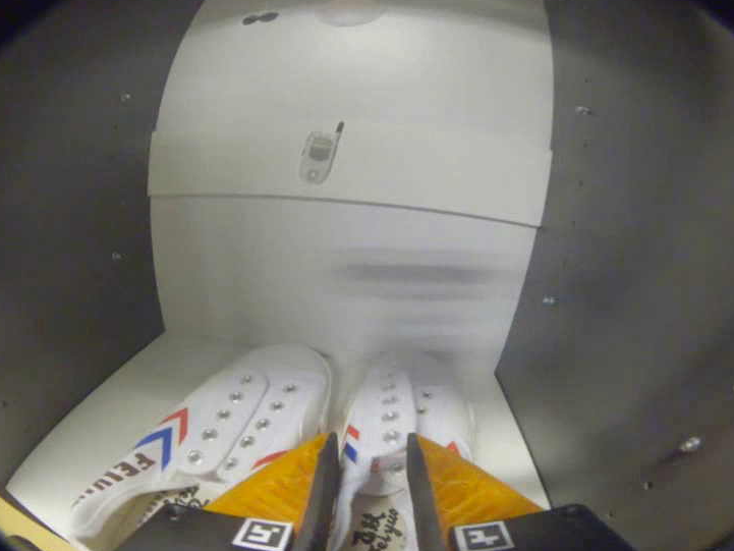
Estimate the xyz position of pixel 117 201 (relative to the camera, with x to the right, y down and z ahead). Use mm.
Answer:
(-215, -80, 221)

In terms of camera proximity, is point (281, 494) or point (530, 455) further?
point (530, 455)

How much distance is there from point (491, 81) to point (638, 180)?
168 millimetres

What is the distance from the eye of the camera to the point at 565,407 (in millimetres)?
152

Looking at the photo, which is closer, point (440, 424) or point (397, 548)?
point (397, 548)

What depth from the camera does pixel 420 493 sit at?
8.8cm

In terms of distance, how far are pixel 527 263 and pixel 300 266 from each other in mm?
192

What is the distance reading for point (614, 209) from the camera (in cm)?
13.7

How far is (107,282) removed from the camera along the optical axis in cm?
22.1

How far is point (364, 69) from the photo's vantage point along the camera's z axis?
0.223 m

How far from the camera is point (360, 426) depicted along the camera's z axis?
0.537ft

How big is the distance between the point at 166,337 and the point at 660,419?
39.4cm

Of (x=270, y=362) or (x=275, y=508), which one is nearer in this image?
(x=275, y=508)

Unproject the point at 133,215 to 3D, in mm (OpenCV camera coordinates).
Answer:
(-213, -69, 247)

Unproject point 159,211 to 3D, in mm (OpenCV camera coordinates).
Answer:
(-197, -75, 269)

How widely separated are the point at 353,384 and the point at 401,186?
0.186 metres

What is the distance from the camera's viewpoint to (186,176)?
25.8 cm

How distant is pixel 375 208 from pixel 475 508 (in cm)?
23.5

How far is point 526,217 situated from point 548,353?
5.03 inches

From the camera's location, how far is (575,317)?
6.54 inches

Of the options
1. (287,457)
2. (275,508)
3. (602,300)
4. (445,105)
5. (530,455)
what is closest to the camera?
(275,508)

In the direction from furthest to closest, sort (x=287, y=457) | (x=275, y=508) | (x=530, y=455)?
(x=530, y=455) → (x=287, y=457) → (x=275, y=508)

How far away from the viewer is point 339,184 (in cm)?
25.5
